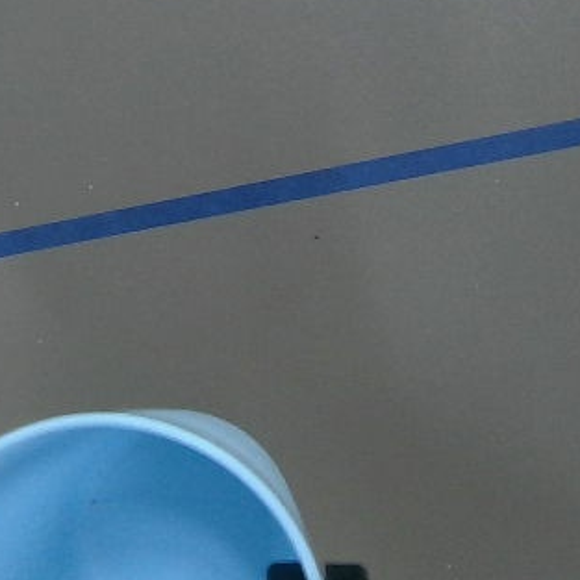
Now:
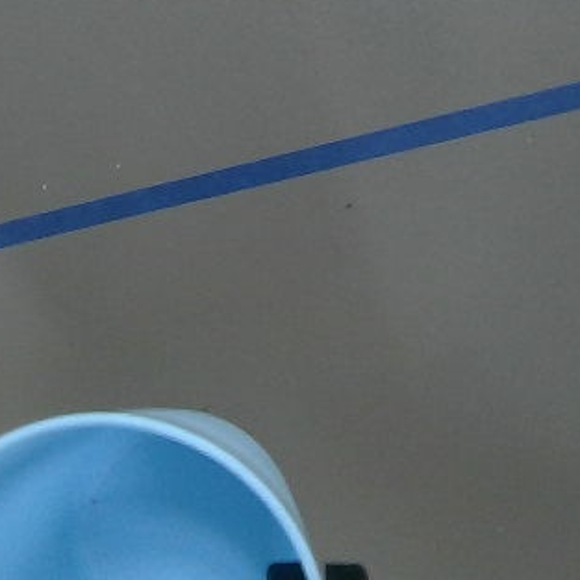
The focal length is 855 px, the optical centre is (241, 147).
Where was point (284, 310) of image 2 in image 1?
[250, 337]
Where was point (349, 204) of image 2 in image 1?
[318, 235]
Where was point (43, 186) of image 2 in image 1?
[16, 202]
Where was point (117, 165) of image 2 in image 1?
[90, 185]
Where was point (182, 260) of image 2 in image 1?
[151, 283]
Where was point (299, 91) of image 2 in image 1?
[274, 120]
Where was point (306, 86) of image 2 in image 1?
[281, 115]
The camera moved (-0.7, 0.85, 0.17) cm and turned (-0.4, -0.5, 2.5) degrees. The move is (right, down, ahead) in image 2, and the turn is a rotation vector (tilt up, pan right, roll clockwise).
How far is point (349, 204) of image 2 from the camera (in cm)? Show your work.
Match in image 1: (318, 235)
Lens distortion: small
Corrected for the turn = (318, 235) rotated by (0.4, 0.5, -2.5) degrees = (329, 225)
Disparity in y = 225 - 204 = 21 px
Pixels from centre = 225 - 147 = 78 px
Depth = (focal length * move down - pixels from centre * move ahead) / disparity = (855 * 0.85 - 78 * 0.17) / 21 = (726.75 - 13.26) / 21 = 713.49 / 21 = 34.0 cm
